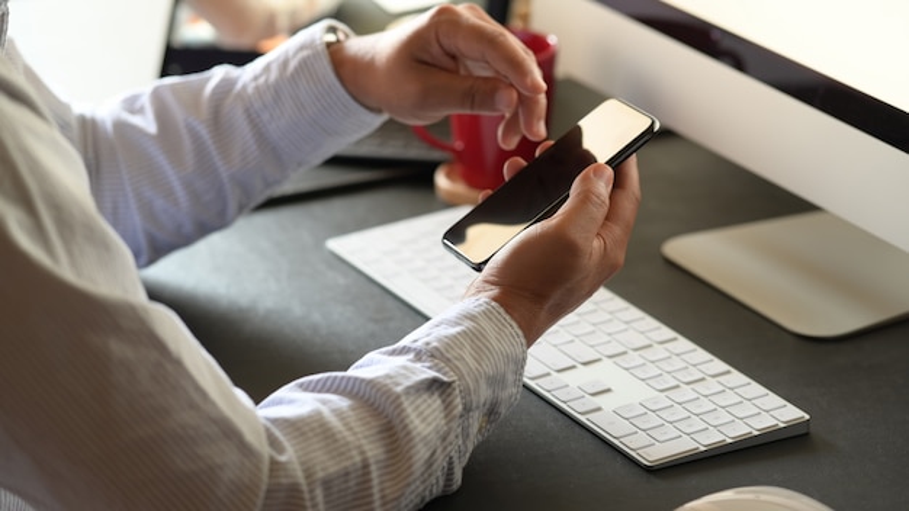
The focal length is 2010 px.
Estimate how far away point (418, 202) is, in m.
1.466
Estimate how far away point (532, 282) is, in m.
1.111
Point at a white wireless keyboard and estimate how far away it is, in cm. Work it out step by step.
Location: (597, 356)
Endpoints: (336, 238), (806, 430)
Size in pixels = sqrt((806 - 336)^2 + (430 - 238)^2) = 508 px
Actual size ≈ 30.6 cm
Distance from the camera = focal length * actual size / size in pixels = 2010 * 30.6 / 508 = 121.1 cm
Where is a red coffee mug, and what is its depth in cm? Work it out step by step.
Location: (485, 128)
Endpoints: (458, 174), (556, 39)
Size in pixels = sqrt((556 - 458)^2 + (174 - 39)^2) = 167 px
Actual size ≈ 12.2 cm
Distance from the camera = focal length * actual size / size in pixels = 2010 * 12.2 / 167 = 146.8 cm
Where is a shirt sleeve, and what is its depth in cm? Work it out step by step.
Location: (212, 141)
Endpoints: (93, 193), (343, 89)
Size in pixels = sqrt((343 - 93)^2 + (193 - 89)^2) = 271 px
Actual size ≈ 18.5 cm
Distance from the camera = focal length * actual size / size in pixels = 2010 * 18.5 / 271 = 137.2 cm
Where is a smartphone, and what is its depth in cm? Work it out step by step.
Location: (549, 180)
Endpoints: (453, 253), (642, 111)
Size in pixels = sqrt((642 - 453)^2 + (253 - 111)^2) = 236 px
Actual size ≈ 14.4 cm
Distance from the camera = focal length * actual size / size in pixels = 2010 * 14.4 / 236 = 122.6 cm
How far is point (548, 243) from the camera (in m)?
1.111
